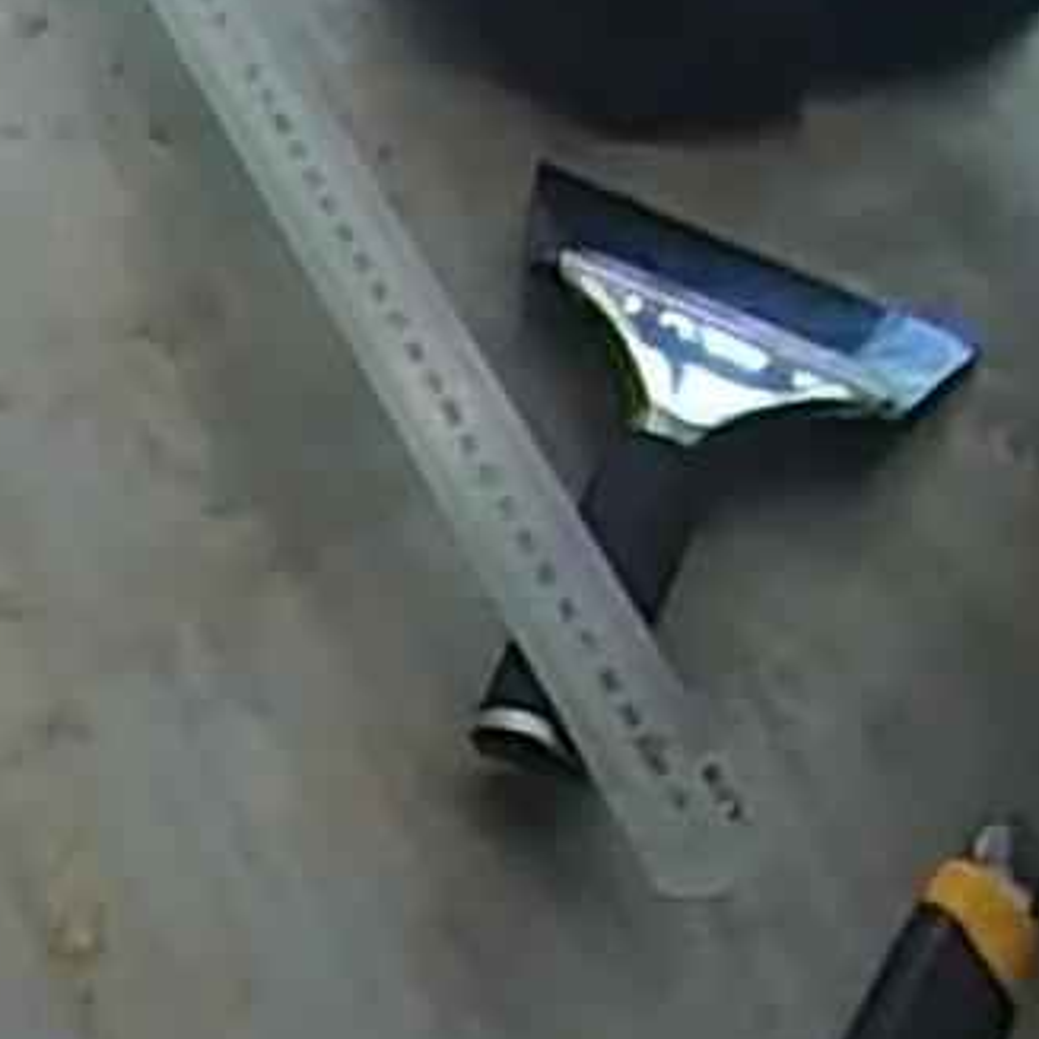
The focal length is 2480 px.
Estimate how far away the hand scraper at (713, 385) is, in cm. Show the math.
Opposite edges: (748, 247), (534, 770)
Physical size ≈ 14.1 cm
Size in pixels = sqrt((748 - 534)^2 + (770 - 247)^2) = 565 px
Depth = focal length * physical size / size in pixels = 2480 * 14.1 / 565 = 61.9 cm
